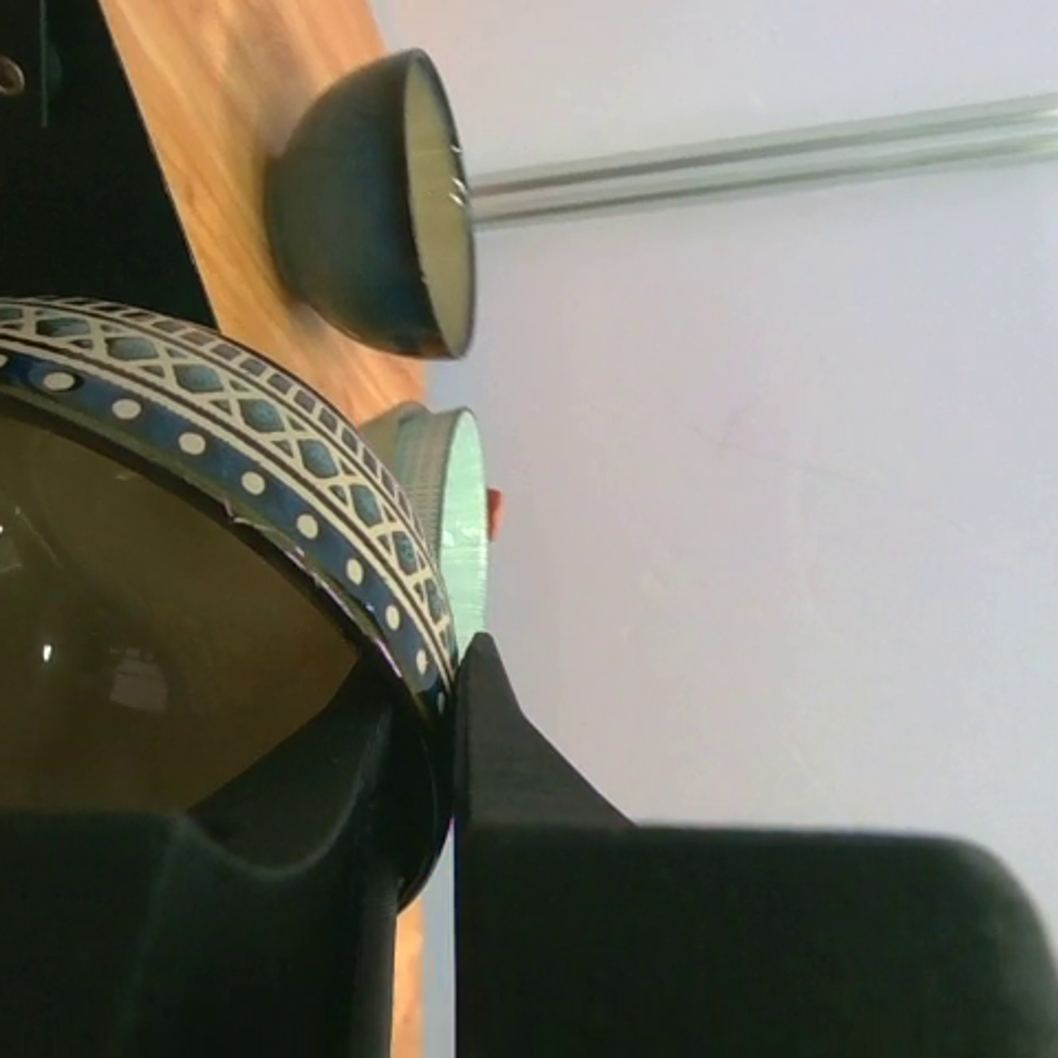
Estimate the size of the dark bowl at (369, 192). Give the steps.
Real size: about 10.4 cm
Edge pixels: (345, 77), (390, 351)
Size in the image = sqrt((390 - 345)^2 + (351 - 77)^2) = 278 px
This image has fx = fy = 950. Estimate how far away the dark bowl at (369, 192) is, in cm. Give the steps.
Distance = focal length * real size / size in the image = 950 * 10.4 / 278 = 35.5 cm
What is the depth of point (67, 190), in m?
0.15
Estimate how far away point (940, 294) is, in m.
0.62
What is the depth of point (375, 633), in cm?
10.9
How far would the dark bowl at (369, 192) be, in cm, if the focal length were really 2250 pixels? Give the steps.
Distance = focal length * real size / size in the image = 2250 * 10.4 / 278 = 84.2 cm
